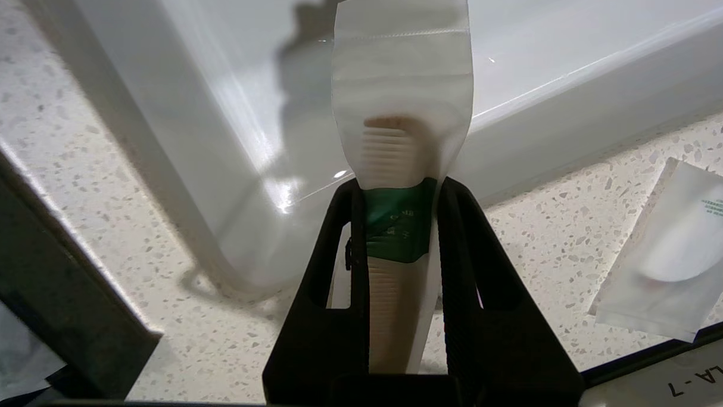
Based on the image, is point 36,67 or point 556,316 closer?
point 36,67

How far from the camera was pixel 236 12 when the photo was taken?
27.9 centimetres

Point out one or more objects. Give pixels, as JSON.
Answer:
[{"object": "whitish comb packet", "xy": [402, 109]}]

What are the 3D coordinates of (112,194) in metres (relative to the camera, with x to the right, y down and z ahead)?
(-0.125, -0.004, 0.196)

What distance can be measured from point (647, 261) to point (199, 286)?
243 mm

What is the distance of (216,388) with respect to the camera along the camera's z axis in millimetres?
235

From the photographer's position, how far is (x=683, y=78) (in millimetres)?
229

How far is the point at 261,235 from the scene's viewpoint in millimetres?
285

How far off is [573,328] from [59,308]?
27.1 centimetres

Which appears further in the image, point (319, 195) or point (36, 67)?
point (319, 195)

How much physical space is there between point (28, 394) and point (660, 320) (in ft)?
1.098

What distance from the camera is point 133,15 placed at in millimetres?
224

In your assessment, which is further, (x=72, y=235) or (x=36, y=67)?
(x=72, y=235)

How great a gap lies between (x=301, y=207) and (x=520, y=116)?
0.193m

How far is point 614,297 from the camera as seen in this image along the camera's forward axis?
213 millimetres

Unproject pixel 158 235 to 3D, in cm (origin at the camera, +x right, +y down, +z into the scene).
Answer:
(-10.6, 1.6, 20.3)

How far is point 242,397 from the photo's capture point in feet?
0.777

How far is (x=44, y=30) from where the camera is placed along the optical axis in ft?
0.567
